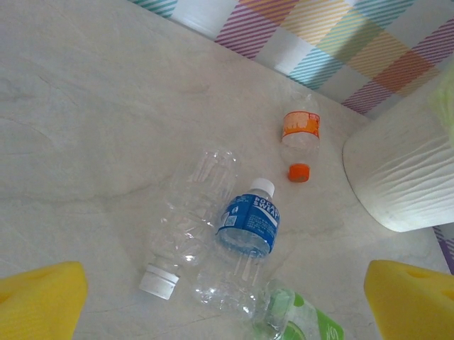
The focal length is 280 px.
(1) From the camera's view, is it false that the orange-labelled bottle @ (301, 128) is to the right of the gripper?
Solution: no
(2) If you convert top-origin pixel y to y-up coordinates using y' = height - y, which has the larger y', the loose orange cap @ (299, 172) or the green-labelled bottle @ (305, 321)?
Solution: the loose orange cap
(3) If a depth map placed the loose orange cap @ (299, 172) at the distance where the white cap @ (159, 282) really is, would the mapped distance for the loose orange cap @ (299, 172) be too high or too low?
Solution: too low
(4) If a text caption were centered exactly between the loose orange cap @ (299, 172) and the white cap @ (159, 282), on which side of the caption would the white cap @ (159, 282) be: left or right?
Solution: left
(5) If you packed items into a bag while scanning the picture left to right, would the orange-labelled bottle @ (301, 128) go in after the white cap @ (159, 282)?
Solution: yes
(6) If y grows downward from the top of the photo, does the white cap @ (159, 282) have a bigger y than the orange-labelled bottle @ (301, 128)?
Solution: yes
